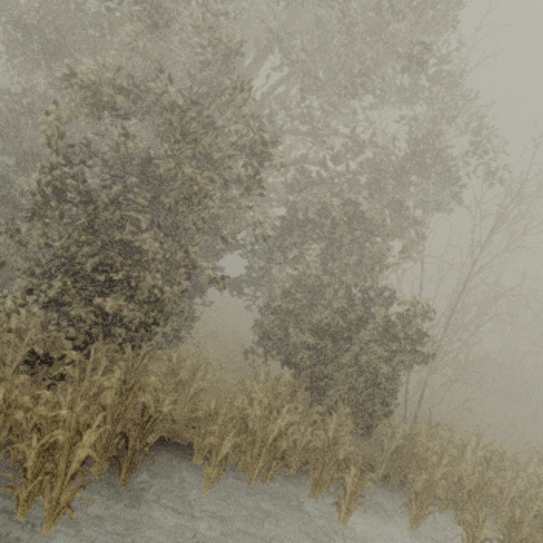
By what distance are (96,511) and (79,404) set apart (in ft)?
5.70

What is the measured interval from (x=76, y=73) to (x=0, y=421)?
602cm

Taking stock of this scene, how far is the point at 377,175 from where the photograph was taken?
14.3 meters

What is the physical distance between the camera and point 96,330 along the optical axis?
8.80 m

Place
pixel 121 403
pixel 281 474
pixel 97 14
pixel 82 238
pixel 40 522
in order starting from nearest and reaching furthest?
1. pixel 40 522
2. pixel 121 403
3. pixel 82 238
4. pixel 281 474
5. pixel 97 14

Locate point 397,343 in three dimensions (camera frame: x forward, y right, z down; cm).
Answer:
(1189, 301, 173)

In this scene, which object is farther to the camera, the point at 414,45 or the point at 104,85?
the point at 414,45

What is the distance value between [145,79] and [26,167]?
5088mm

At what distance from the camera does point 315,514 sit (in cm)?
903

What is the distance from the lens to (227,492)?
8.69m

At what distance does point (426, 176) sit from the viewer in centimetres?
1670

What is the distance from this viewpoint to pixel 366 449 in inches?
505

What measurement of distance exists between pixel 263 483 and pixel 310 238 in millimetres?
6859

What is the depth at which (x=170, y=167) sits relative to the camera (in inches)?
318

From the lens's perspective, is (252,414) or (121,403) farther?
(252,414)

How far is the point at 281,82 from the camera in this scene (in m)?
14.7

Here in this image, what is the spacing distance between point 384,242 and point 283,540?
27.9 ft

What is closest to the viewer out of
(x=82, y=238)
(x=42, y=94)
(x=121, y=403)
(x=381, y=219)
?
(x=121, y=403)

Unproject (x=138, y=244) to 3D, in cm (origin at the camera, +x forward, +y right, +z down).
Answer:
(900, -244, -49)

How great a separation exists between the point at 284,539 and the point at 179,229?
20.2 ft

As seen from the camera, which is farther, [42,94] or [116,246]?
[42,94]

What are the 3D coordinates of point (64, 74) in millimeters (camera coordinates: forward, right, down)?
(8931, -3765, -3562)

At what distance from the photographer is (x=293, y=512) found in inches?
347
